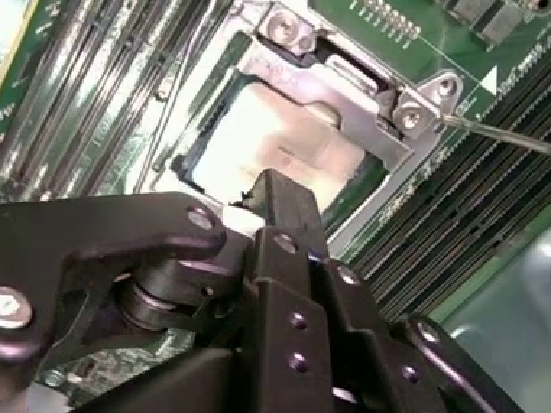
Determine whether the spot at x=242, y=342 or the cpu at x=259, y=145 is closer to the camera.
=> The spot at x=242, y=342.
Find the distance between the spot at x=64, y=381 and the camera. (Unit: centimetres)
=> 23.5 centimetres.
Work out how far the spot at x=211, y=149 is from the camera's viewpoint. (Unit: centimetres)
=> 17.8 centimetres.
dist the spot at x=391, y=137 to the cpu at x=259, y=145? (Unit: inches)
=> 1.5 inches.
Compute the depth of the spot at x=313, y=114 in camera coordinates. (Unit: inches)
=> 6.8 inches.
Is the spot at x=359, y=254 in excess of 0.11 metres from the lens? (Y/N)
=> Y.
